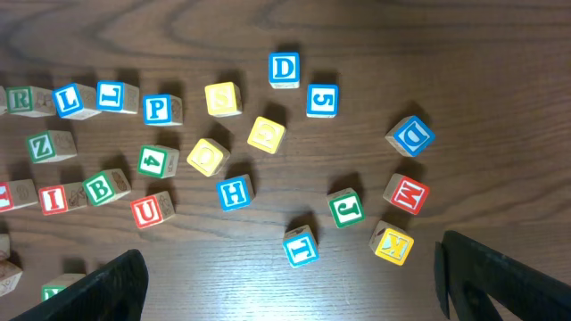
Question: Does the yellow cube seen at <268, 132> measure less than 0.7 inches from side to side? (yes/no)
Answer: no

